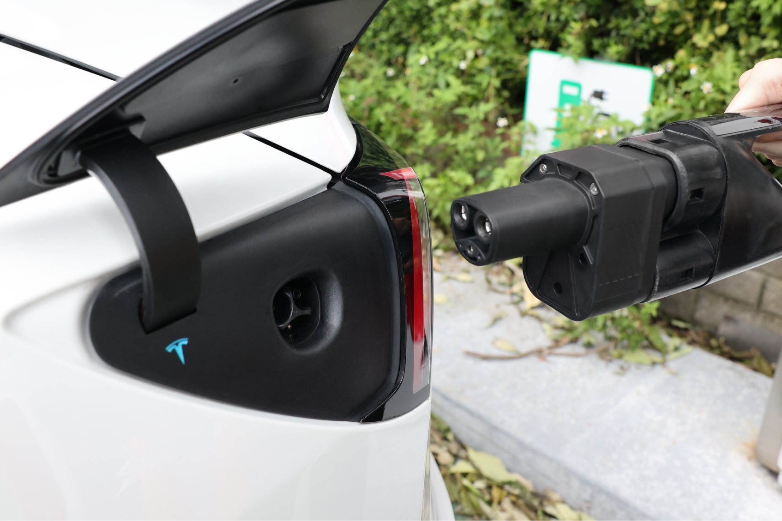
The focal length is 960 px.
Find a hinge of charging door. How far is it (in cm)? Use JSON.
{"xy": [152, 227], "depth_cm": 46.9}
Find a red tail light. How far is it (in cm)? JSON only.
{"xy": [419, 279], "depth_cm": 62.1}
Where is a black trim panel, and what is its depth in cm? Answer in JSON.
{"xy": [249, 320], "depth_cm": 53.7}
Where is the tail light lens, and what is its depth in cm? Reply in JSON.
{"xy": [412, 263], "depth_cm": 61.6}
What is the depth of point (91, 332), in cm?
48.1
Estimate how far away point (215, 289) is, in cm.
52.1
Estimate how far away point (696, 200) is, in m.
0.558
